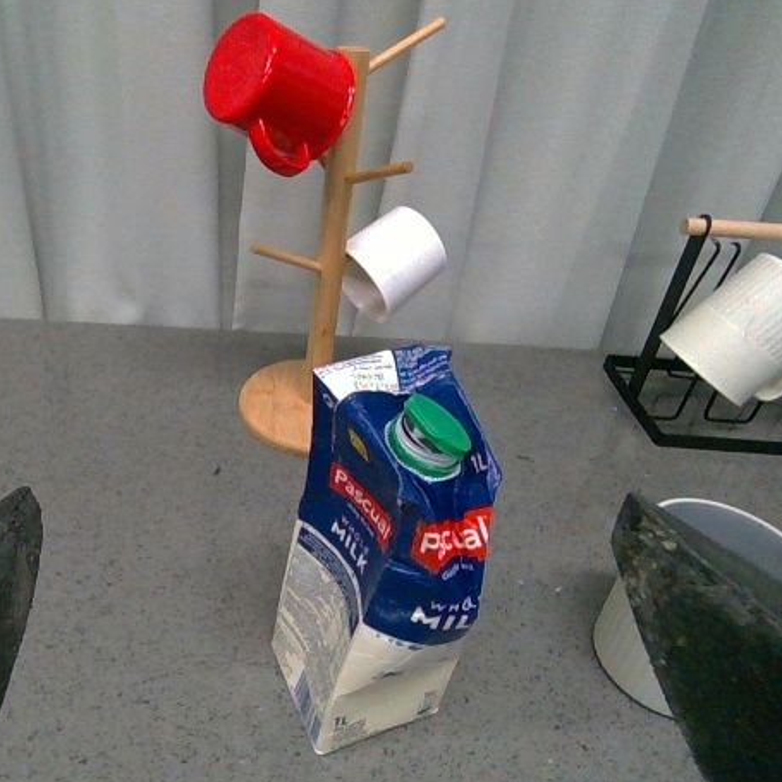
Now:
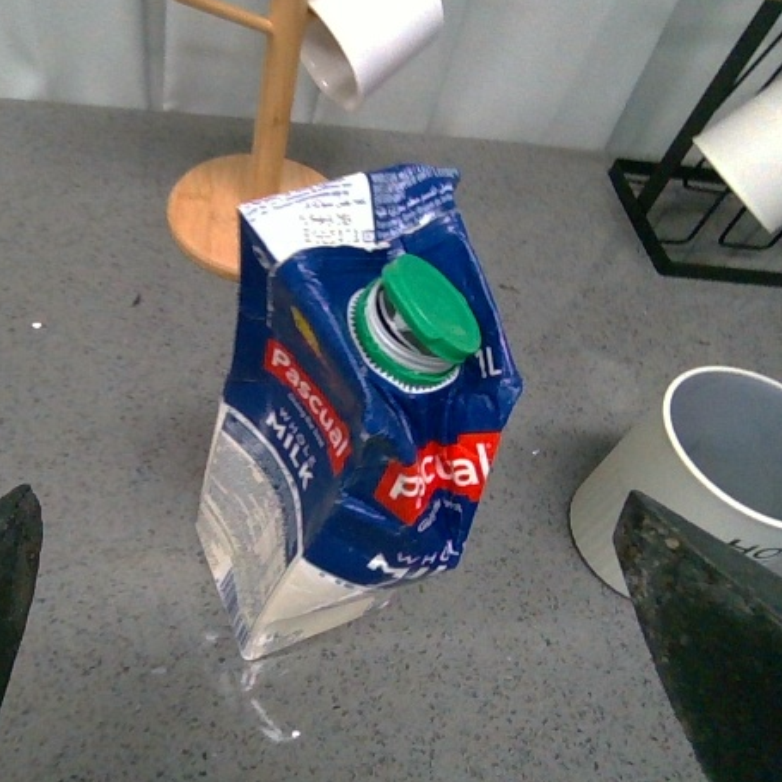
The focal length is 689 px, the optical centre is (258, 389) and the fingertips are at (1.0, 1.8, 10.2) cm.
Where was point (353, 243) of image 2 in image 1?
[385, 390]
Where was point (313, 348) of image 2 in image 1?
[363, 456]
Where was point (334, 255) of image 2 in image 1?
[373, 396]
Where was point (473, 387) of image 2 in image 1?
[471, 479]
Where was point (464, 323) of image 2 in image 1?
[459, 435]
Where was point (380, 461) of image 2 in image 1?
[412, 527]
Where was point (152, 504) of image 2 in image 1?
[234, 627]
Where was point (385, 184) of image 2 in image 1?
[404, 357]
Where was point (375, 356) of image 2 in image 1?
[404, 457]
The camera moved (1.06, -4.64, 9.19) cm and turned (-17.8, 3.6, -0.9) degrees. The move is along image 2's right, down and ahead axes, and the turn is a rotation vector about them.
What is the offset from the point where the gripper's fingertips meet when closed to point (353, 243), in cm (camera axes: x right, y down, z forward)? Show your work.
In image 1: (385, 390)
Lens distortion: small
Without the rotation = (385, 390) rotated by (17.8, -3.6, 0.9) degrees = (347, 172)
Disparity in y = 172 - 243 = -71 px
Pixels from centre = 172 - 389 = -217 px
Depth = (focal length × move down - pixels from centre × move ahead) / disparity = (689 × (-4.64) - (-217) × 9.19) / (-71) = (-3196.96 - (-1994.23)) / (-71) = -1202.73 / (-71) = 16.9 cm
Right of the camera = (x - centre x) × depth / focal length = (353 - 258) × 16.9 / 689 = 2.3 cm
Down from the camera = (y - centre y) × depth / focal length = (243 - 389) × 16.9 / 689 = -3.6 cm
Offset = (right, down, depth) - fingertips = (2.3, -3.6, 16.9) - (1.0, 1.8, 10.2) = (1.3, -5.4, 6.7) cm
Between the fingers? no
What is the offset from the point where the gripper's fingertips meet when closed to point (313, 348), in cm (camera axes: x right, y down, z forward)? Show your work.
In image 1: (363, 456)
Lens distortion: small
Without the rotation = (363, 456) rotated by (17.8, -3.6, 0.9) degrees = (321, 241)
Disparity in y = 241 - 348 = -107 px
Pixels from centre = 241 - 389 = -148 px
Depth = (focal length × move down - pixels from centre × move ahead) / disparity = (689 × (-4.64) - (-148) × 9.19) / (-107) = (-3196.96 - (-1360.12)) / (-107) = -1836.84 / (-107) = 17.2 cm
Right of the camera = (x - centre x) × depth / focal length = (313 - 258) × 17.2 / 689 = 1.4 cm
Down from the camera = (y - centre y) × depth / focal length = (348 - 389) × 17.2 / 689 = -1.0 cm
Offset = (right, down, depth) - fingertips = (1.4, -1.0, 17.2) - (1.0, 1.8, 10.2) = (0.4, -2.8, 7.0) cm
Between the fingers? no
